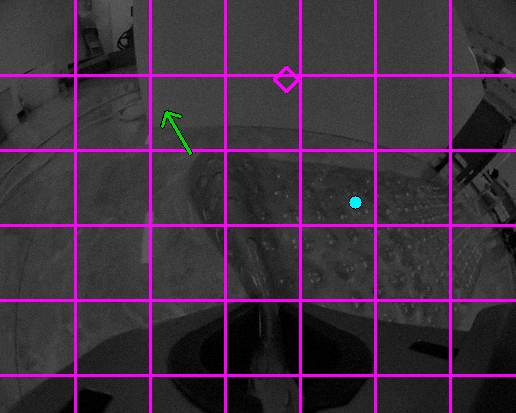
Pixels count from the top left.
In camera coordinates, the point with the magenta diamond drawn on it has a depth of 0.28 m.
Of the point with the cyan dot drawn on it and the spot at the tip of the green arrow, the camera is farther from the spot at the tip of the green arrow.
